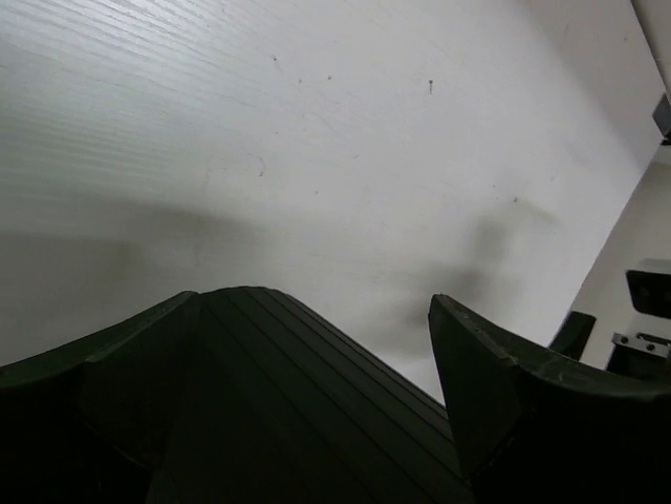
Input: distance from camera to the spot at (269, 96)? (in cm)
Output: approximately 21.9 centimeters
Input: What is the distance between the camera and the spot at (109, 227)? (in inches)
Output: approximately 7.8 inches
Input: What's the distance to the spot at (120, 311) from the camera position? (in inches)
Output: approximately 8.6 inches
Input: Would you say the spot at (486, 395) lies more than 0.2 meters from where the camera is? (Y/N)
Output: N
